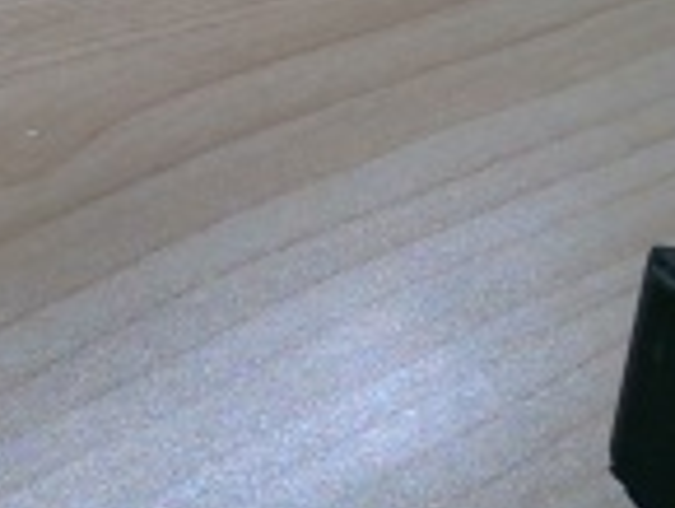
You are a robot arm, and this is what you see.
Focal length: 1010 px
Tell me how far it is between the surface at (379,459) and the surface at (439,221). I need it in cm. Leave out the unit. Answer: 3.9
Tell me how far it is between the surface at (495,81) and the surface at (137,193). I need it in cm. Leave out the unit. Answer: 6.3
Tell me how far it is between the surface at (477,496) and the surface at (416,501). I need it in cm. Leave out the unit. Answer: 0.8
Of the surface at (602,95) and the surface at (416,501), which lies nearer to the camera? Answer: surface at (416,501)
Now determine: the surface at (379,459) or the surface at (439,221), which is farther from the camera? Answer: surface at (439,221)
